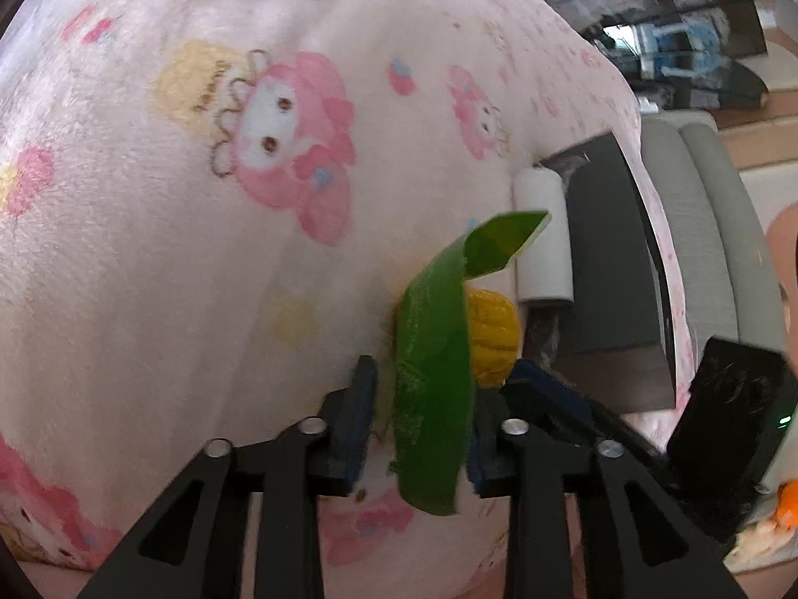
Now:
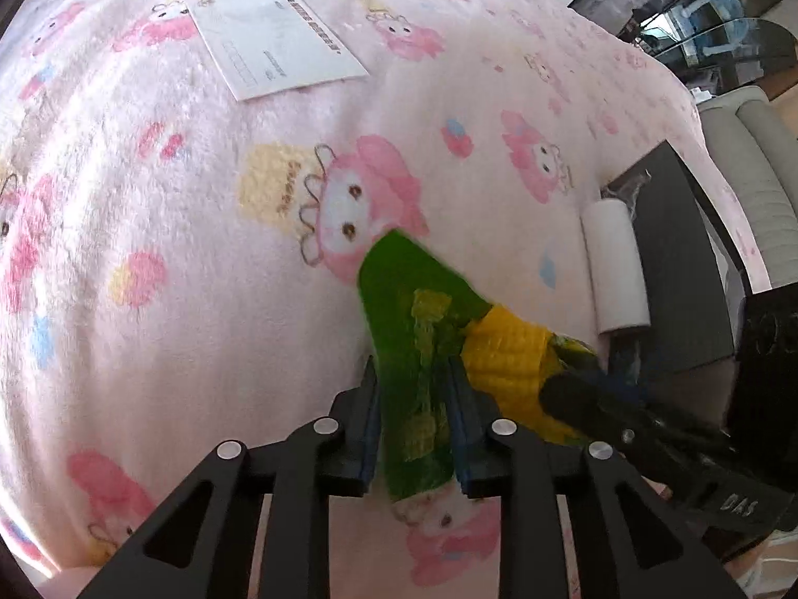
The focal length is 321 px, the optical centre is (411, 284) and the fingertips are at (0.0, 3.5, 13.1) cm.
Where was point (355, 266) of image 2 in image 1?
[270, 184]
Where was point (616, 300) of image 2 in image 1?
[541, 270]
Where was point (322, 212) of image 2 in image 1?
[243, 120]
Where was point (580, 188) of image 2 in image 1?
[514, 156]
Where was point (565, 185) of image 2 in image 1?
[501, 148]
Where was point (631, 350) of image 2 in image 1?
[549, 323]
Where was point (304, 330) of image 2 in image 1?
[203, 251]
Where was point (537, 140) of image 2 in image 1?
[482, 100]
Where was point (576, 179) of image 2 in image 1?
[512, 146]
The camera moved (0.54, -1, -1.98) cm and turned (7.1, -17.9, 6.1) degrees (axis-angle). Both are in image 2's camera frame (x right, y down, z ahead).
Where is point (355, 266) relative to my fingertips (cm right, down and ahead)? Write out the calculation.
In image 1: (270, 184)
Lens distortion: too large to triangulate
Estimated depth ~ 13.4 cm
Right of the camera = (x - centre x) * depth / focal length = (355 - 411) * 13.4 / 321 = -2.3 cm
Down from the camera = (y - centre y) * depth / focal length = (266 - 284) * 13.4 / 321 = -0.8 cm
Offset = (right, down, depth) - fingertips = (-2.3, -0.8, 13.4) - (0.0, 3.5, 13.1) = (-2.3, -4.3, 0.3) cm
Between the fingers? no
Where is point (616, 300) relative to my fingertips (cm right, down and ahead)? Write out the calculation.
In image 1: (541, 270)
Lens distortion: too large to triangulate
Estimated depth ~ 19.0 cm
Right of the camera ~ 14.2 cm
Down from the camera ~ 1.1 cm
Offset = (right, down, depth) - fingertips = (14.2, 1.1, 19.0) - (0.0, 3.5, 13.1) = (14.2, -2.4, 5.9) cm
Between the fingers? no
